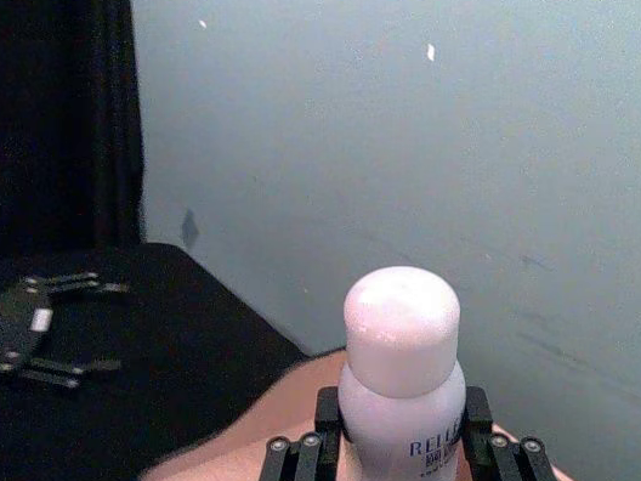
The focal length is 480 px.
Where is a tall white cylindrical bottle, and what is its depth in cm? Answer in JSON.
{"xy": [402, 386], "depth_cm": 13.0}
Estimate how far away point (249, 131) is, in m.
0.625
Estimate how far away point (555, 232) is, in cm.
34.3
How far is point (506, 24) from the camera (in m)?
0.342
